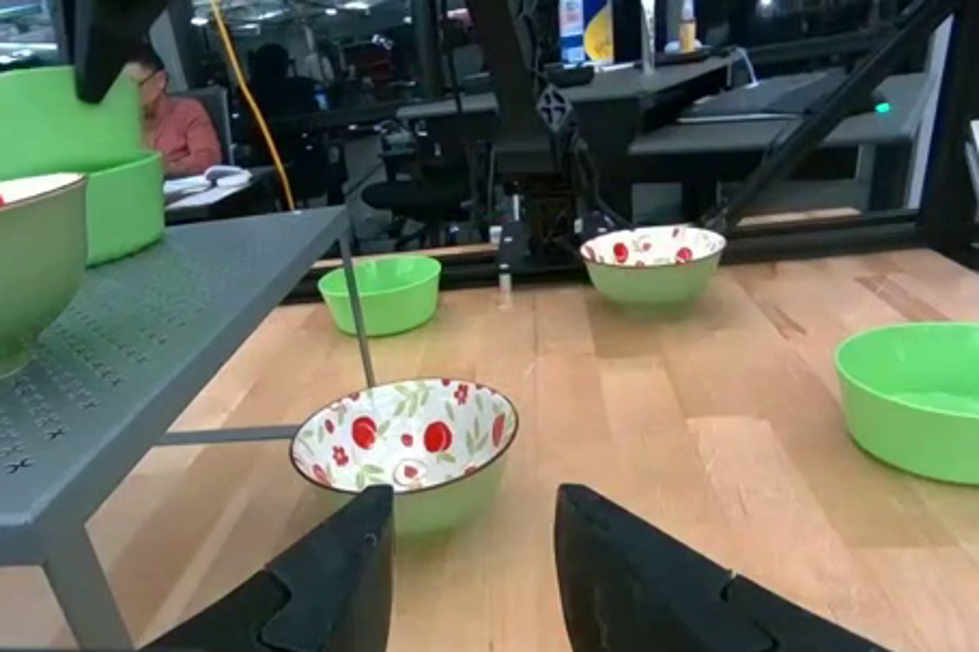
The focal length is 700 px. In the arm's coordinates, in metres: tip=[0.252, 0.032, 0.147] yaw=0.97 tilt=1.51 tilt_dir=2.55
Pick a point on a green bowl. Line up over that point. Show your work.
Green bowl: at (971, 397)
Going straight down, the gripper lands: below the picture
Offset right in the picture ≈ 0.303 m
Offset up in the picture ≈ 0.284 m
Picture right, in the arm's axes = (cos(yaw), sin(yaw)) = (cos(0.97), sin(0.97)) = (0.565, 0.825)
Picture up, in the arm's axes = (-sin(yaw), cos(yaw)) = (-0.825, 0.565)
Move = offset right × picture right + offset up × picture up = 0.303 × (0.565, 0.825) + 0.284 × (-0.825, 0.565) = (-0.063, 0.410) m
Goal = tip + move = (0.252, 0.032) + (-0.063, 0.410) = (0.189, 0.442) m
Length of the move = √((-0.063)² + 0.410²) = 0.415 m
Lined up before moving (within 0.02 m)? 0.415 ≥ 0.02, so no
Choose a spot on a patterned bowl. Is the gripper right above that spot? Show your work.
Patterned bowl: at (416, 433)
Going straight down, the gripper lands: below the picture
Offset right in the picture ≈ -0.027 m
Offset up in the picture ≈ 0.289 m
Picture right, in the arm's axes = (cos(yaw), sin(yaw)) = (cos(0.97), sin(0.97)) = (0.565, 0.825)
Picture up, in the arm's axes = (-sin(yaw), cos(yaw)) = (-0.825, 0.565)
Move = offset right × picture right + offset up × picture up = -0.027 × (0.565, 0.825) + 0.289 × (-0.825, 0.565) = (-0.254, 0.141) m
Goal = tip + move = (0.252, 0.032) + (-0.254, 0.141) = (-0.002, 0.173) m
Length of the move = √((-0.254)² + 0.141²) = 0.291 m
Lined up (within 0.02 m)? 0.291 ≥ 0.02, so no
